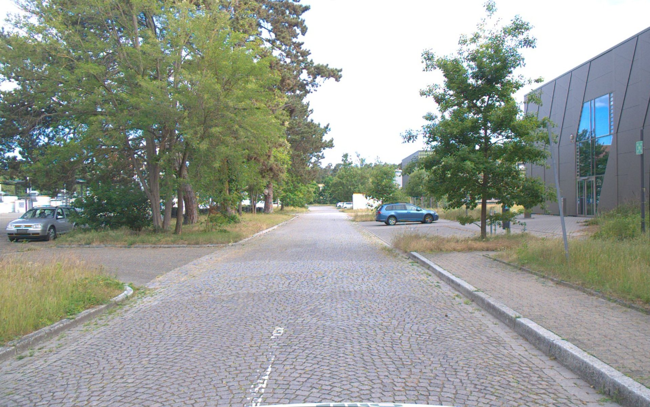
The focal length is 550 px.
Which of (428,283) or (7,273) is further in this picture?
(428,283)

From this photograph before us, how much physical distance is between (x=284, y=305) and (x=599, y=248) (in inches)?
261

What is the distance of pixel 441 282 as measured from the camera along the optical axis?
1106 centimetres

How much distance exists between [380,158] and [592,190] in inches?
772

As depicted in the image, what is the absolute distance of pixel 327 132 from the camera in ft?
196

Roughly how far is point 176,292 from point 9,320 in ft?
11.2

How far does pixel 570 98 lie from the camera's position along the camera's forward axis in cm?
3883

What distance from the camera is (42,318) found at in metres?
7.30

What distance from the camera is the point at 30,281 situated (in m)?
7.28

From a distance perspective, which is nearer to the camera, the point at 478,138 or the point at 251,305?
the point at 251,305

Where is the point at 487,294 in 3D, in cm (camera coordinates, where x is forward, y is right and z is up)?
(880, 253, -144)

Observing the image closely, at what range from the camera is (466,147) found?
20.0 m

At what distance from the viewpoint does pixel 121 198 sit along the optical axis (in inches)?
892

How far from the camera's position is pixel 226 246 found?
2145 centimetres

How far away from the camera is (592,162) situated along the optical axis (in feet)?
119

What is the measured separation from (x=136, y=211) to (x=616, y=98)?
28.0 meters

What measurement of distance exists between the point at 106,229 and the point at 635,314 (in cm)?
2168

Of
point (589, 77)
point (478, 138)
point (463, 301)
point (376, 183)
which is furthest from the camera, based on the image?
point (376, 183)

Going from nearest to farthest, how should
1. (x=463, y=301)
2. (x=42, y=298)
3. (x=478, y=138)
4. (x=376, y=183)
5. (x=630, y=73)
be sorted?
(x=42, y=298)
(x=463, y=301)
(x=478, y=138)
(x=630, y=73)
(x=376, y=183)

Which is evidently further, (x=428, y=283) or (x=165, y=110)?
(x=165, y=110)

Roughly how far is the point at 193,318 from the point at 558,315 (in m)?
4.90

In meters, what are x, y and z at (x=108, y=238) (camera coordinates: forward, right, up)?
(21.50, -8.71, -1.43)

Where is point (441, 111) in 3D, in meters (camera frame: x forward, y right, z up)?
(17.05, 3.46, 2.63)
